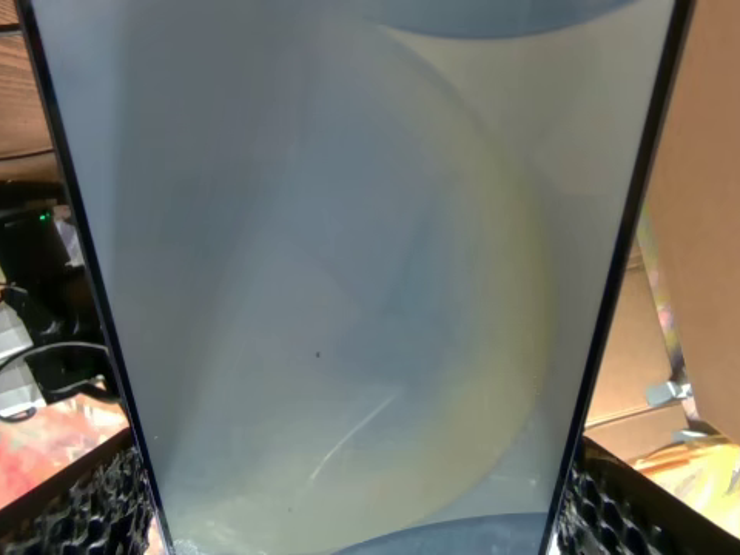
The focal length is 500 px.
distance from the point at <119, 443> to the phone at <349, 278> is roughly 4.8 cm
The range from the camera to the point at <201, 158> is 6.6 cm.
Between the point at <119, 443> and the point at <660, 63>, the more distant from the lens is the point at <119, 443>.
